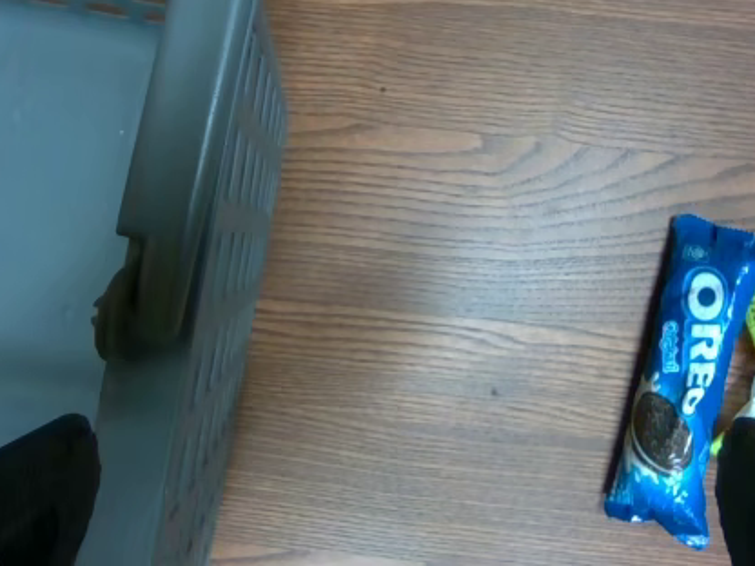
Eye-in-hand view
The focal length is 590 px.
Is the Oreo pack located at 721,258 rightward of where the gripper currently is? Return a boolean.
True
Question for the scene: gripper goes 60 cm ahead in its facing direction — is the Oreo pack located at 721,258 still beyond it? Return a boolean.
False
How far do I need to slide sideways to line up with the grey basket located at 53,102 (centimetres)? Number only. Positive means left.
22.7
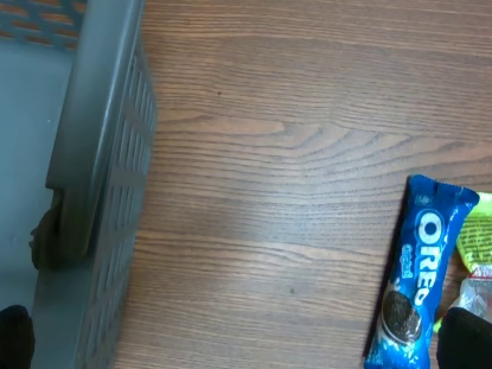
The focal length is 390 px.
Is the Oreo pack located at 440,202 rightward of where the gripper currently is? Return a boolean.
True
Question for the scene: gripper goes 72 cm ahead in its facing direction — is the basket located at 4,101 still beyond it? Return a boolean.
False
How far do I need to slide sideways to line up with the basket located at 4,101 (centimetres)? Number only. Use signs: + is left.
22.7
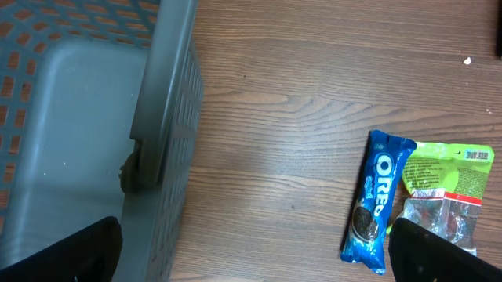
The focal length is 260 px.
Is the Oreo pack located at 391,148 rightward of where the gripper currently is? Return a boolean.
True
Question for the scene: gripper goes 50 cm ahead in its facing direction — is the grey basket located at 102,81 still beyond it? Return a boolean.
False
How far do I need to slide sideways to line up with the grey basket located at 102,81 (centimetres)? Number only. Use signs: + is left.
22.7
